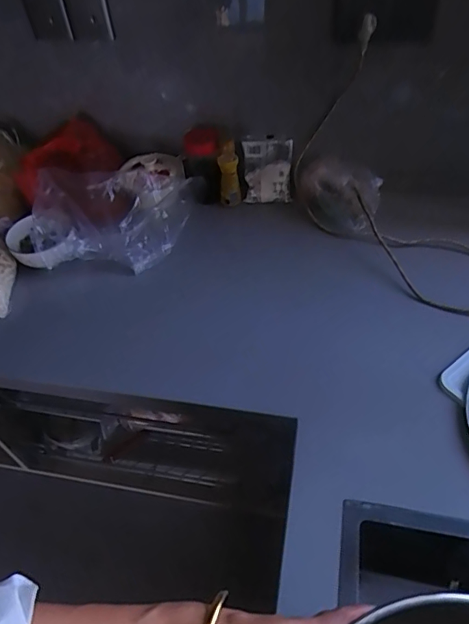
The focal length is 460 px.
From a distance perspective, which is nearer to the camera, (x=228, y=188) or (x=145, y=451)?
(x=228, y=188)

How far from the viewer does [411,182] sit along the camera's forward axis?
37.36 inches

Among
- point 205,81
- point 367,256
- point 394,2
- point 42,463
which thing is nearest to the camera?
point 394,2

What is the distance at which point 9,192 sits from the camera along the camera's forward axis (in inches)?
39.49

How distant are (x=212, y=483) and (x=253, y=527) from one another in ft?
0.52

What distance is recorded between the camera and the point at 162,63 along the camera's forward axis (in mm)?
1085

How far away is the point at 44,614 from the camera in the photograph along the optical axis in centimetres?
31.5

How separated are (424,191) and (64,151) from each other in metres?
0.77

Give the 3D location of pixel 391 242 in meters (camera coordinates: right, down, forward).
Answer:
(0.312, -0.137, 0.915)

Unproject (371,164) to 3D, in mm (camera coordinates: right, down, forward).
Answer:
(275, -295, 924)

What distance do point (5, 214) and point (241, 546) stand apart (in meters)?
1.01

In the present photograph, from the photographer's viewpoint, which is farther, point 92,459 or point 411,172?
point 92,459

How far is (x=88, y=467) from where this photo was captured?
3.950ft

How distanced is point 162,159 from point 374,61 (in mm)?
477

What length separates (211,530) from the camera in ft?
4.13

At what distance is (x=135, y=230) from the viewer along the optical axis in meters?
0.93

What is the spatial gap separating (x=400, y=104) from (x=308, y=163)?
0.667ft

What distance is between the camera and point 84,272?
2.964 feet

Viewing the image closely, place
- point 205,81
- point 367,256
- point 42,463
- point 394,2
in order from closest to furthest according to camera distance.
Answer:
point 394,2 → point 367,256 → point 205,81 → point 42,463

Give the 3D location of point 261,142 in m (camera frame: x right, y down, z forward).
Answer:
(0.059, -0.369, 1.006)

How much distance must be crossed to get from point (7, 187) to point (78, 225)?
25.6 centimetres

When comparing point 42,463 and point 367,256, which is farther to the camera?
point 42,463

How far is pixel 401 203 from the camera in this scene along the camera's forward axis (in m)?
0.96
